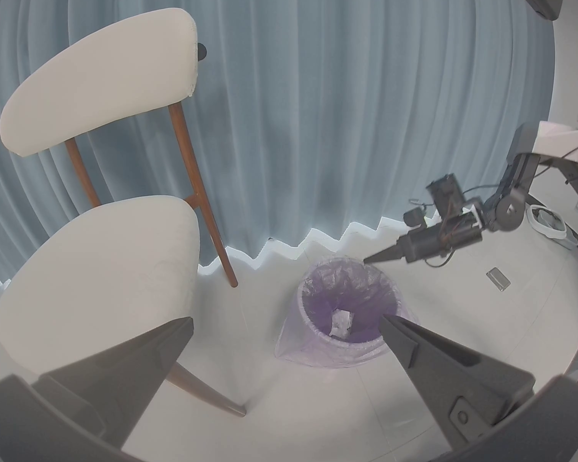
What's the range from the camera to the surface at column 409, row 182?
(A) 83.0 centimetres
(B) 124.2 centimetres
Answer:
A
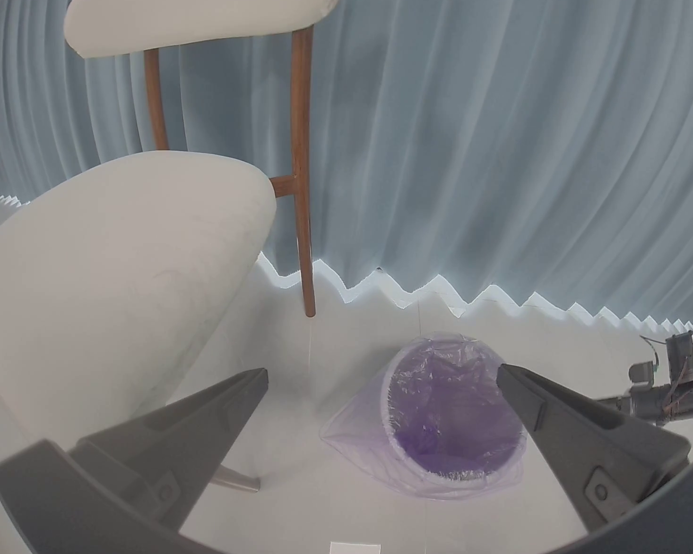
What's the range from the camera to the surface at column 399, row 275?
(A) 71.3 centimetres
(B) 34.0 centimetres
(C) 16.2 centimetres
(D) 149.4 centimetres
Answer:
A
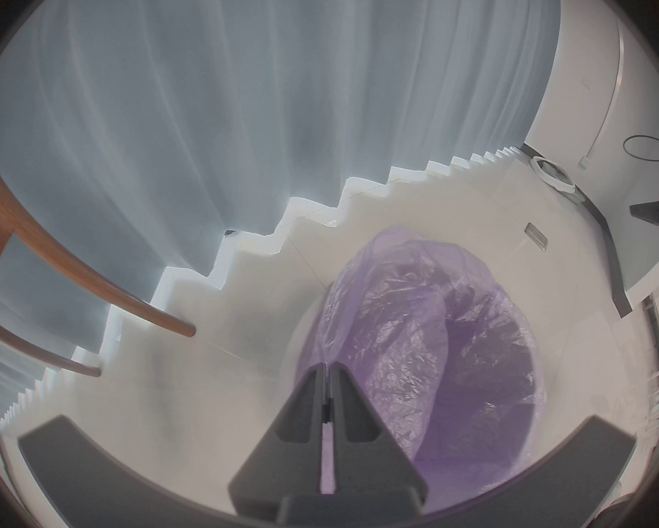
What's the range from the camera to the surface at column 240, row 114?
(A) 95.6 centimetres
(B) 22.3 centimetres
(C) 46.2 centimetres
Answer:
B
